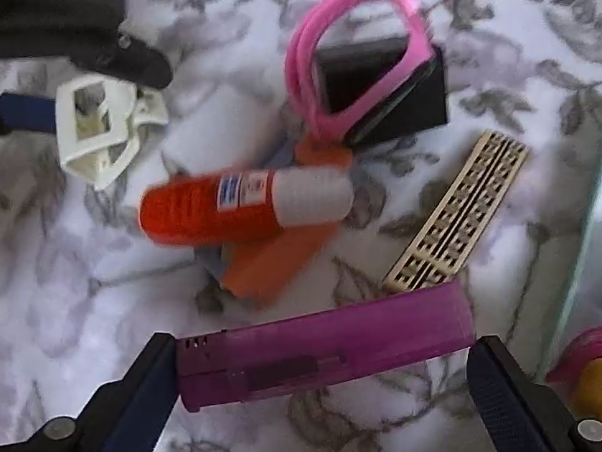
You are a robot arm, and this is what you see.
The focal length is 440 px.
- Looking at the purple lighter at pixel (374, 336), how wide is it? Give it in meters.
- 0.019 m
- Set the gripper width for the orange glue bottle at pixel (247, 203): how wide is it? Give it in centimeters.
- 2.4 cm
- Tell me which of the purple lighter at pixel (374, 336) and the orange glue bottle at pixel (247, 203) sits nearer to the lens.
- The purple lighter
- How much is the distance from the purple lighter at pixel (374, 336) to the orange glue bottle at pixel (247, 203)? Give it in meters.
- 0.061 m
